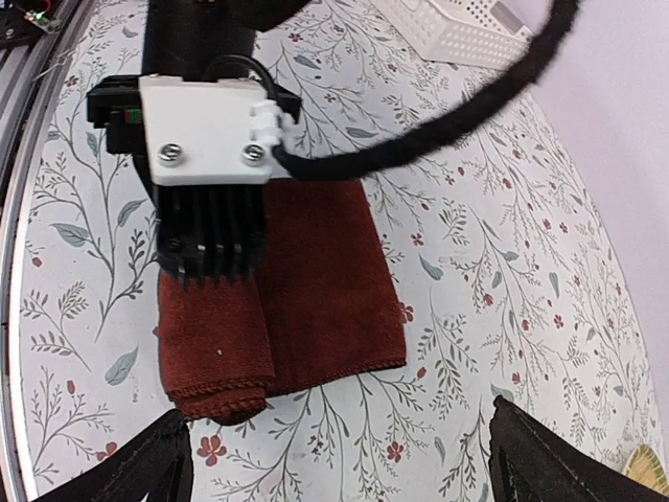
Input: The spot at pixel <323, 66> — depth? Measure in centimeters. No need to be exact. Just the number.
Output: 36
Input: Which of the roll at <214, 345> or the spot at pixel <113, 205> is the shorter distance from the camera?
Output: roll at <214, 345>
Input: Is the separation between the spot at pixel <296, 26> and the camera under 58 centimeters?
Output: Yes
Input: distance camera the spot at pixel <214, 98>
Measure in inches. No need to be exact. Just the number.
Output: 4
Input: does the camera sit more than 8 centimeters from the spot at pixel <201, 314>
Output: Yes
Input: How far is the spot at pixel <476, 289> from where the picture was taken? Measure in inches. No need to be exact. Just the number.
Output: 12
